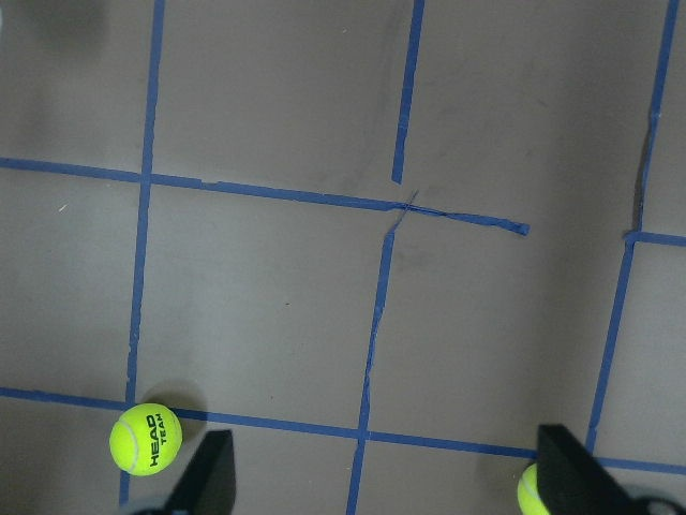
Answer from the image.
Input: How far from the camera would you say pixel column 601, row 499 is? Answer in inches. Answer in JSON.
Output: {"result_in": 4.3}
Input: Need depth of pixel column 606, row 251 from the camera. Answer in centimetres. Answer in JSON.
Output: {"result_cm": 49.1}
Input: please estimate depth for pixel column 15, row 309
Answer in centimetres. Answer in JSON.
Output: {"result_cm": 50.5}
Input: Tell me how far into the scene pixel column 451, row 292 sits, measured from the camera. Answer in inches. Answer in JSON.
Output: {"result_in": 19.6}
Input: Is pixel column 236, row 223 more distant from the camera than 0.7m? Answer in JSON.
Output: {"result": false}
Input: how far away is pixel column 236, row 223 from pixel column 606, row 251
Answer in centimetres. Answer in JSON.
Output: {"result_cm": 36.6}
